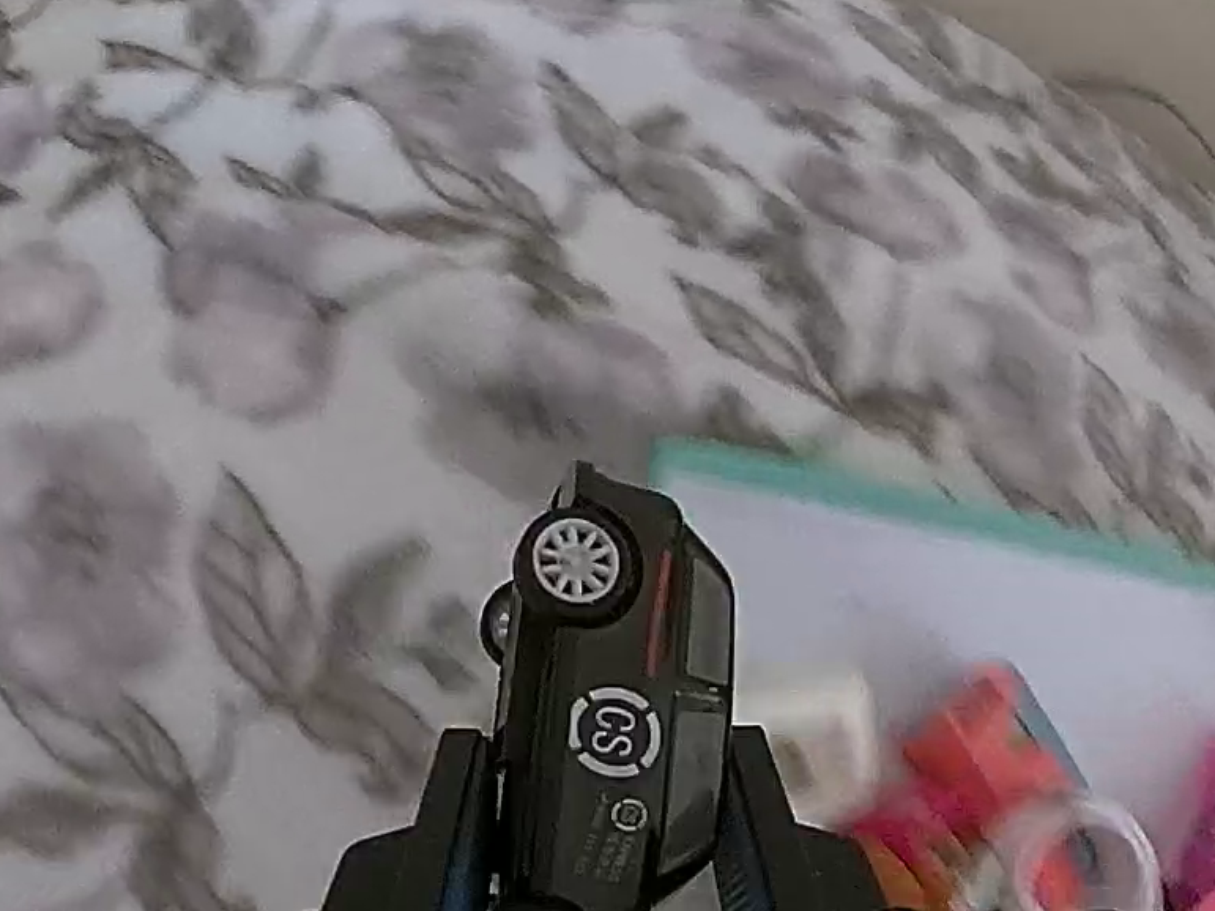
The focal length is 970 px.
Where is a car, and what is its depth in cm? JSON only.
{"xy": [609, 632], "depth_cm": 10.5}
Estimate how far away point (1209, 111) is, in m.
0.407
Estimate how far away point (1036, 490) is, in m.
0.296
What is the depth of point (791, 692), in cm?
21.0
